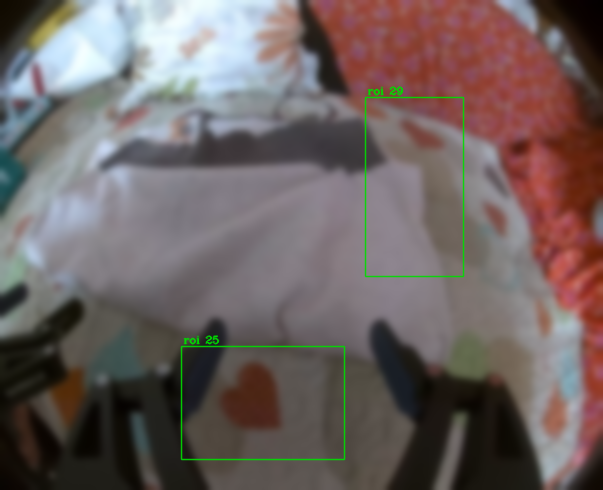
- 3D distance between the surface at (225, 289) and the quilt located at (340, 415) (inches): 4
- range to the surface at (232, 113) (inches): 12
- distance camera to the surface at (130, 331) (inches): 5
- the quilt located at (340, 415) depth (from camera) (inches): 5
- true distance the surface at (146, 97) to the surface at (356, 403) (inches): 24
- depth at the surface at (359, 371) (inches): 6
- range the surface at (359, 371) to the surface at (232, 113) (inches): 15
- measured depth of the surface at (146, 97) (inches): 13
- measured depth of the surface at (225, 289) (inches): 6
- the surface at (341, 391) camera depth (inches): 5
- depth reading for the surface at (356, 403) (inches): 5
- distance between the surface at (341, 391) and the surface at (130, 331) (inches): 6
